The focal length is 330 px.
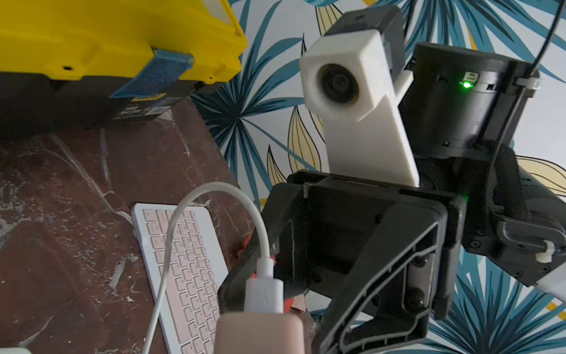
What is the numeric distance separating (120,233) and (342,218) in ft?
0.853

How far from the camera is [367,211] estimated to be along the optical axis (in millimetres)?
181

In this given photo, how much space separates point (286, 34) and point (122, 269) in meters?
0.492

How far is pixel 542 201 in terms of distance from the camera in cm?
24.5

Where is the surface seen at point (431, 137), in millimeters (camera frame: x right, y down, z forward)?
(97, -24, 232)

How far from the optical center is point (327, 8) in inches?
24.22

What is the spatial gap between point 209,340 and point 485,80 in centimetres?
36.0

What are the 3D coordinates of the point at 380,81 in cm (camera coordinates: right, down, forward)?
(4.2, -3.8, 15.2)

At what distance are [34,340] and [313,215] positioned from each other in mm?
224

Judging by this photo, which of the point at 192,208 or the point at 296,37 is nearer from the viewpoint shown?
the point at 192,208

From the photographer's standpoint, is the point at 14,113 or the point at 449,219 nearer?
the point at 449,219

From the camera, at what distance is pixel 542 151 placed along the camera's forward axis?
591mm

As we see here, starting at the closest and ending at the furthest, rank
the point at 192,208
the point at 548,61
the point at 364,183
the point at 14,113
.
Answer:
the point at 364,183
the point at 14,113
the point at 192,208
the point at 548,61

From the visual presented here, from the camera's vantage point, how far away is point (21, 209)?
0.259 m

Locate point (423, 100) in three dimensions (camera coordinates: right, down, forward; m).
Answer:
(0.091, -0.046, 0.229)

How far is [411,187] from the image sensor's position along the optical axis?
0.186m

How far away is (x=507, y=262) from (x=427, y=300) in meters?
0.125

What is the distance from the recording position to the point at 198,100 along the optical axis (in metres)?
0.709

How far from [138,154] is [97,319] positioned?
21.0cm

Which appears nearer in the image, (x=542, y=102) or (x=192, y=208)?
(x=192, y=208)

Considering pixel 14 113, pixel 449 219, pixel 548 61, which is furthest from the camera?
pixel 548 61

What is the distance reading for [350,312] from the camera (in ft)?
0.435

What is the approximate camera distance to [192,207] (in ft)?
1.568
